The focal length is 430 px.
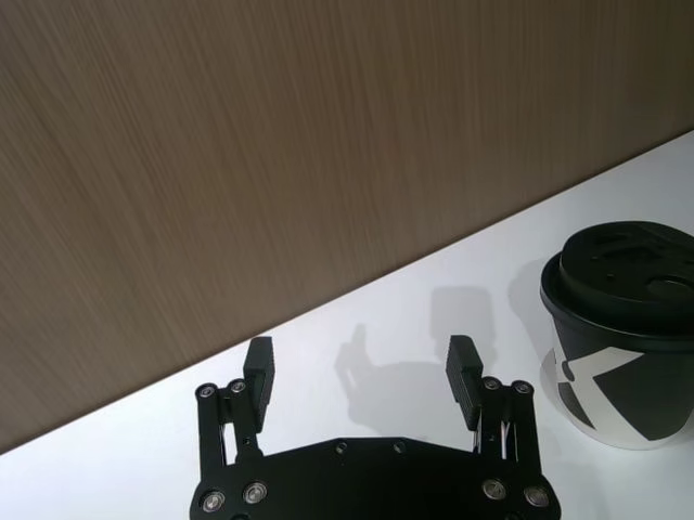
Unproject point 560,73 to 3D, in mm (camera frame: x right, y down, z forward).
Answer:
(228, -201, 449)

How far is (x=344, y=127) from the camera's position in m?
0.362

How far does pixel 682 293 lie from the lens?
18.7 centimetres

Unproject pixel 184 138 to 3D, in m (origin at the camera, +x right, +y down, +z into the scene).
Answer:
(-0.117, -0.090, 0.308)

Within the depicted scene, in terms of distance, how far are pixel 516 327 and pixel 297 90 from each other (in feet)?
0.831

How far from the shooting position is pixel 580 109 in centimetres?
48.7

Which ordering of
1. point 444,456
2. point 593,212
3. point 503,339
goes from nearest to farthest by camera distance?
point 444,456 < point 503,339 < point 593,212

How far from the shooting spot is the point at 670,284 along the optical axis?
19.2cm

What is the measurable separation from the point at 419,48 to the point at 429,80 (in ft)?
0.098

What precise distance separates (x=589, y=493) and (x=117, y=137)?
1.167ft

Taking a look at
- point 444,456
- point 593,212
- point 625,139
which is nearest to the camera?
point 444,456

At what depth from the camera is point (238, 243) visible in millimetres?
360

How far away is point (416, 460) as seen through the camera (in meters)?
0.117

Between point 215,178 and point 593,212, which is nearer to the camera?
point 215,178

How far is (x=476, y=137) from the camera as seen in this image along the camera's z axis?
43.2 centimetres

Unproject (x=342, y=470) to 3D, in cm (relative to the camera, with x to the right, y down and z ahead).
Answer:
(-0.1, 5.7, 11.6)

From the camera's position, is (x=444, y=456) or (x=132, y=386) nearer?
(x=444, y=456)

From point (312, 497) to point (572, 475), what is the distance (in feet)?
0.612

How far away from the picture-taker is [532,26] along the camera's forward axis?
1.340 ft

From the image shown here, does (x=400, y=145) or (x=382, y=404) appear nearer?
(x=382, y=404)

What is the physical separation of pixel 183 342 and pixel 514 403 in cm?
30.4

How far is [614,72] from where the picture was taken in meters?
0.487

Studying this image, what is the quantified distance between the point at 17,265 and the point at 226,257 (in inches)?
5.63
